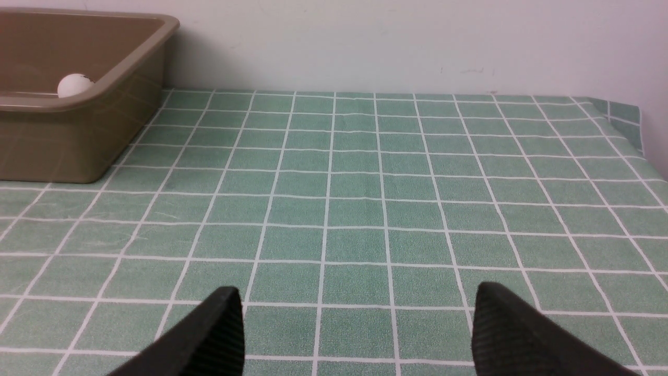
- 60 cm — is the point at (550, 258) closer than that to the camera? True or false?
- True.
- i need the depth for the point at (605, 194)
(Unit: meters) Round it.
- 0.42 m.
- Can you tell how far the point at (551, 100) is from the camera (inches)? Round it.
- 22 in.
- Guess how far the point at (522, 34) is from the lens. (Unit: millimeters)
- 536 mm.
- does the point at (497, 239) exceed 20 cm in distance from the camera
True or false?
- True.
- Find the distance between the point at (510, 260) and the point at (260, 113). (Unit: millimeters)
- 312 mm.
